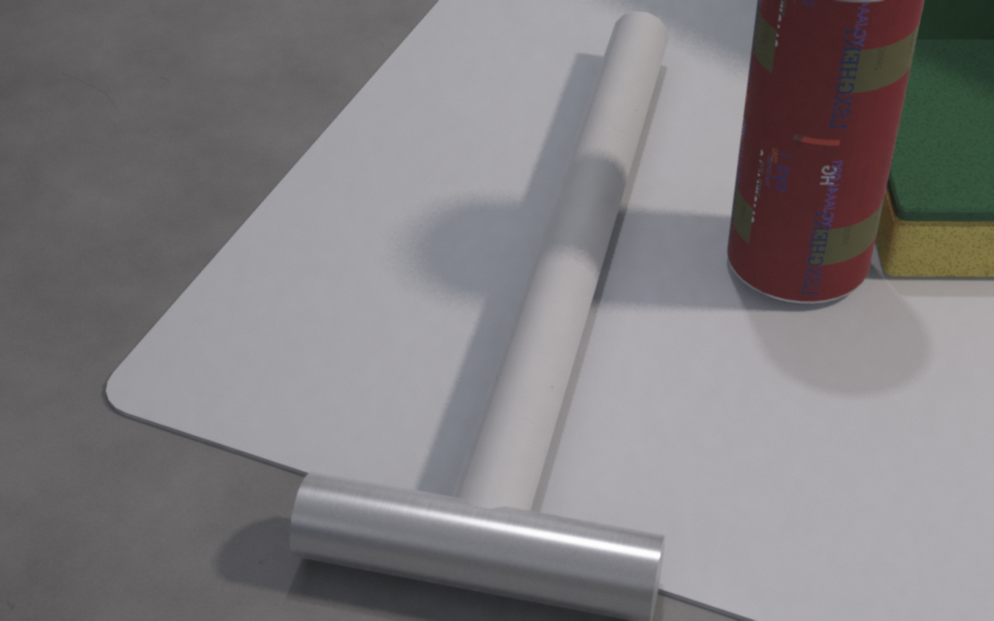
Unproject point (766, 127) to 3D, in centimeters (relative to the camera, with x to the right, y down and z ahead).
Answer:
(9.1, -6.2, 52.5)

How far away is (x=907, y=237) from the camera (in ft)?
1.85

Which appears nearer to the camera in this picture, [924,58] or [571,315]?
[571,315]

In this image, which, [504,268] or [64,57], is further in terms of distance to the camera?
[64,57]

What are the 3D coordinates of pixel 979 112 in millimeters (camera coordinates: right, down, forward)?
(187, -77, 601)

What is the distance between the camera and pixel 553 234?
0.56 meters

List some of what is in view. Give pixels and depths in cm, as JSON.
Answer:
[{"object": "hammer", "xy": [522, 407], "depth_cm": 49.5}]

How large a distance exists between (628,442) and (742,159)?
11.0 cm

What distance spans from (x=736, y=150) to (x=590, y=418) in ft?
0.55

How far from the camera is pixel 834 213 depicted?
1.757 feet

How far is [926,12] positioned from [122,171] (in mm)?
352

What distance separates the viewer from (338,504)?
464 millimetres

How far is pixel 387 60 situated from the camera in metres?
0.69

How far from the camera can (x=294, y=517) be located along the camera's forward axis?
46.5cm

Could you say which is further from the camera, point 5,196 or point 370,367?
point 5,196

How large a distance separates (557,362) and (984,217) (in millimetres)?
169

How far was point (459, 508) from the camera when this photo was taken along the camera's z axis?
1.517ft

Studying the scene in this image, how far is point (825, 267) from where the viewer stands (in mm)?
552
